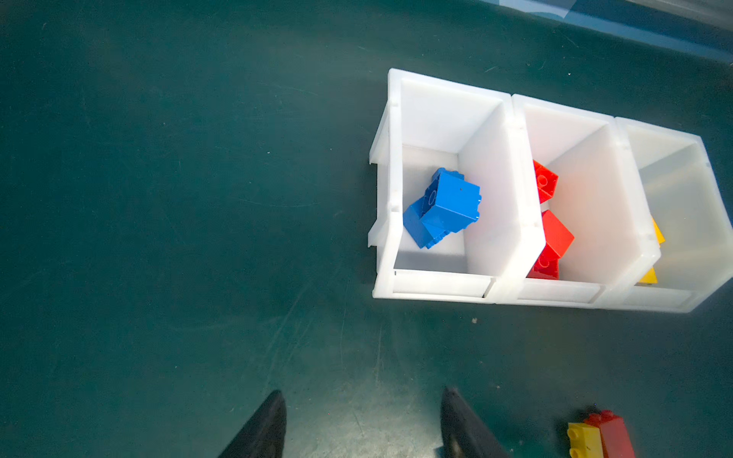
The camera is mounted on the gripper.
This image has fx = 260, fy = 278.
- Tell me if the tool tip is pointed at the blue lego at pixel (441, 213) with no more than 30mm of miss.
- No.
- From fingertips to the yellow brick at pixel (584, 434), what's the distance? In mm, please.
- Around 284mm, I'd say.
- Would a 90mm advance of the TCP along its approach vector fall short of the blue lego at pixel (441, 213)?
- Yes.
